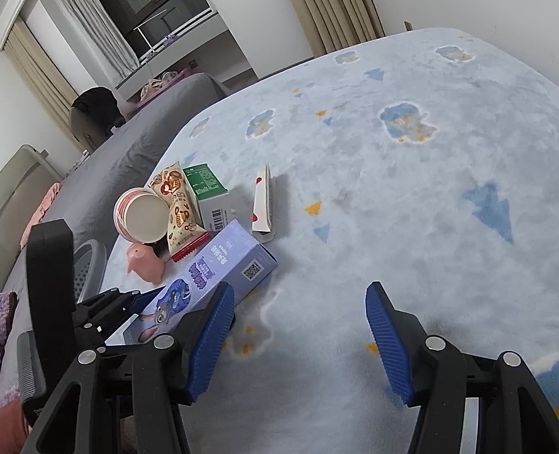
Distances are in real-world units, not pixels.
From point (473, 67) to point (267, 352) it is seventeen inches.
A string stretched from point (445, 291) to point (354, 41) would measure seventy-nine inches.
Depth comparison of point (473, 67) and point (81, 135): the farther is point (81, 135).
